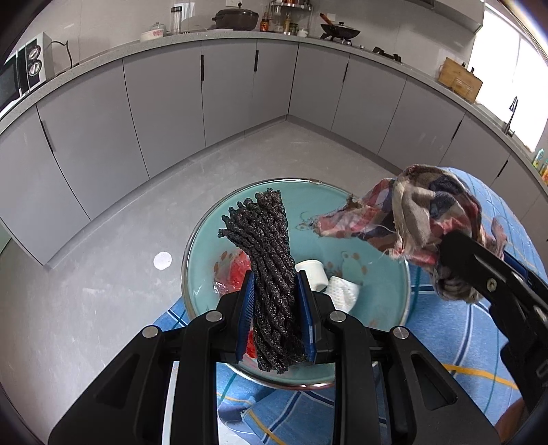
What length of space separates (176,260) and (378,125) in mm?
1466

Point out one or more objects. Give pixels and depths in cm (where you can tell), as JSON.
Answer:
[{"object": "red wrapper", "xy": [236, 270], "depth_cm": 26.5}, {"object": "round teal glass tray", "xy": [376, 301]}, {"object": "white tissue", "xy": [342, 293], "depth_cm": 24.5}, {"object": "white cup", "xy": [313, 272], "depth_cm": 29.7}]

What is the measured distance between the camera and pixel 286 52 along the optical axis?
1.119 metres

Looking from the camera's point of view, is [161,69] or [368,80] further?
[368,80]

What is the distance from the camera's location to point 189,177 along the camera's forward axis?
1.124 metres

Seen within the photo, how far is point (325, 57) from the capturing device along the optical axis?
110.8cm

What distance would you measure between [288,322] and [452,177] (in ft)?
0.373

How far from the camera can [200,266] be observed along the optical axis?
19.4 cm

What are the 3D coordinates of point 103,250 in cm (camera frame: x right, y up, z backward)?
(-81.8, -11.9, -76.6)

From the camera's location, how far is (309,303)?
8.8 cm

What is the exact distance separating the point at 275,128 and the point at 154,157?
1.005m

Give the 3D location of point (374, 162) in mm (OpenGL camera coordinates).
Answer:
(768, 484, -1444)

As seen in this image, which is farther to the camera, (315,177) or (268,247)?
(315,177)

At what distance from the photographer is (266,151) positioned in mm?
1366

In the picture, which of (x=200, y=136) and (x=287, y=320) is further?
(x=200, y=136)

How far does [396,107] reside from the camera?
41.28 inches

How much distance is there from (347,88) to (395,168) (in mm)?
672

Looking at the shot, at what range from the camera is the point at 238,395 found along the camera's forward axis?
265 millimetres
